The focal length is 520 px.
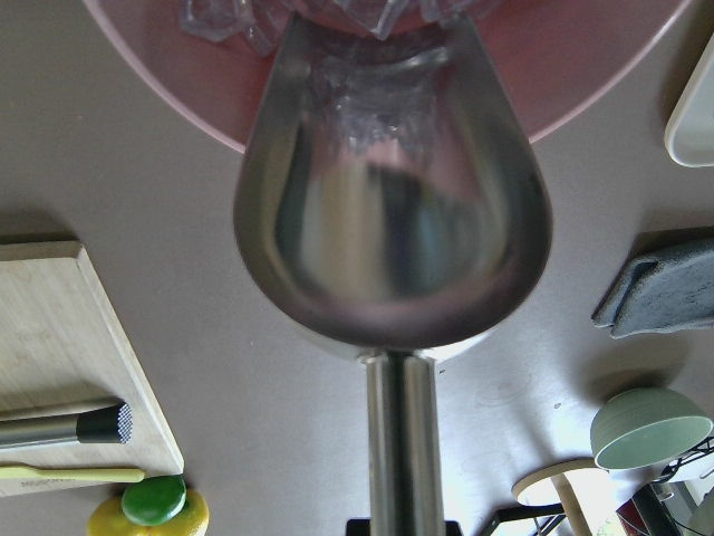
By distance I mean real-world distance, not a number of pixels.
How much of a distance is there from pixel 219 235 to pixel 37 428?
237mm

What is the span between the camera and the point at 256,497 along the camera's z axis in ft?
2.200

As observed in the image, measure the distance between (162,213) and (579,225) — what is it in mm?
294

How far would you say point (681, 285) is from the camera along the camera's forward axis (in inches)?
17.51

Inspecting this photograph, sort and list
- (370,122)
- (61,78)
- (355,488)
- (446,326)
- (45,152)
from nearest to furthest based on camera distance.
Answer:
(446,326) < (370,122) < (61,78) < (45,152) < (355,488)

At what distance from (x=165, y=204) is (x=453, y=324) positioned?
246 millimetres

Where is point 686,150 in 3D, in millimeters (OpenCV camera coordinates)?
(213, -75, 334)

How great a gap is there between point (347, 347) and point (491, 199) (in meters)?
0.059

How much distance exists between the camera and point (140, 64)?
0.157 metres

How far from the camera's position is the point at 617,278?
44.1 centimetres

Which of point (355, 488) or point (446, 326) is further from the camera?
point (355, 488)

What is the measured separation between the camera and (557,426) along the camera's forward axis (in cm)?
65.0

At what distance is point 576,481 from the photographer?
0.785 m

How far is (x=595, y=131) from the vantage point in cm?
32.4

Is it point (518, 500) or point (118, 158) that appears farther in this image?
point (518, 500)

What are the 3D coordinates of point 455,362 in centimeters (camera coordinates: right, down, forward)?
(9.4, 9.3, 50.1)

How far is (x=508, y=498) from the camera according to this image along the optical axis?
832mm

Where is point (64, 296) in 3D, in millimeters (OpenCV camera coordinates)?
(-192, 20, 336)

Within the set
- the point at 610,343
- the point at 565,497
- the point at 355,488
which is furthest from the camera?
the point at 565,497

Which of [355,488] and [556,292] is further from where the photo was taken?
[355,488]

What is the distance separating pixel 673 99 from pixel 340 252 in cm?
28.8

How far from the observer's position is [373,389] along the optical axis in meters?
0.112

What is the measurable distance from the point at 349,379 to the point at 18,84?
35.0 centimetres
